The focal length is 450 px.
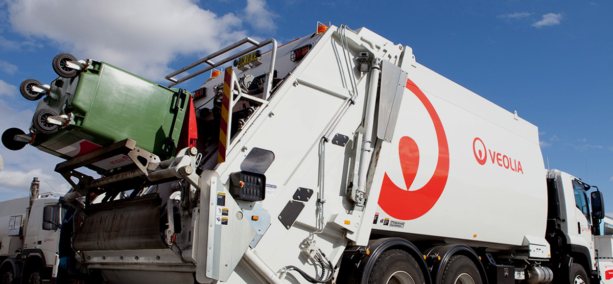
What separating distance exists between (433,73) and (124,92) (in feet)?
12.0

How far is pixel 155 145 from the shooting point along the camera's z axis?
3.77 m

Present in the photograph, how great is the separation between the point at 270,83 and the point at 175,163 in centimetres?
107

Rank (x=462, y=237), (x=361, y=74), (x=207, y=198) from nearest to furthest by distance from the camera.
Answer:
(x=207, y=198) < (x=361, y=74) < (x=462, y=237)

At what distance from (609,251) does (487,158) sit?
15.5 ft

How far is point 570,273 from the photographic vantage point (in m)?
7.55

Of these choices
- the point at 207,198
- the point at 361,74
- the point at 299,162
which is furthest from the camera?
the point at 361,74

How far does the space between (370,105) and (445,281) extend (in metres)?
2.10

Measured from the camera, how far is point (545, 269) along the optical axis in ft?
24.0

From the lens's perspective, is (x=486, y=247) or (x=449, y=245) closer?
(x=449, y=245)

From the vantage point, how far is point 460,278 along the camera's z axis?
5.32m

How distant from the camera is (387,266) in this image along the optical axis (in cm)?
424

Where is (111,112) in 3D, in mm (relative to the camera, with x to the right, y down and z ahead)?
(-1502, -226, 3494)

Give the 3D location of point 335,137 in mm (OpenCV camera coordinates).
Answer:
(269, -45, 4223)

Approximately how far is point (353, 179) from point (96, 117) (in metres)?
2.25

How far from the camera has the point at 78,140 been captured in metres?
3.63

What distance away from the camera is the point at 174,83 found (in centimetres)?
564

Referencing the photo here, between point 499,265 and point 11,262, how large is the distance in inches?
413

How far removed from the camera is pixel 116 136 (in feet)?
11.6

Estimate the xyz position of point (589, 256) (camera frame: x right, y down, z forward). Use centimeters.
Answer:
(521, 210, 834)

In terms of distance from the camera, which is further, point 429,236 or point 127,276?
point 429,236

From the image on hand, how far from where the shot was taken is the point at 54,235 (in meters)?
9.77

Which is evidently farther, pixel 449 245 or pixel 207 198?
pixel 449 245
